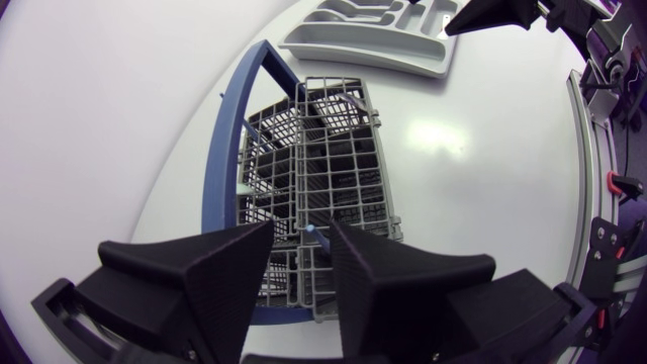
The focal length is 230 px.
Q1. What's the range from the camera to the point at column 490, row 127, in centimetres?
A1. 26 cm

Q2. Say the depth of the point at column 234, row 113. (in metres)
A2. 0.12 m

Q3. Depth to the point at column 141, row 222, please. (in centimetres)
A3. 50 cm

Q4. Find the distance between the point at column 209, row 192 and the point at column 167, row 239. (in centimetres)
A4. 46 cm

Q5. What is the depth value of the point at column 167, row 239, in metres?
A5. 0.42 m

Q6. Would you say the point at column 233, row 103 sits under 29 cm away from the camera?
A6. yes

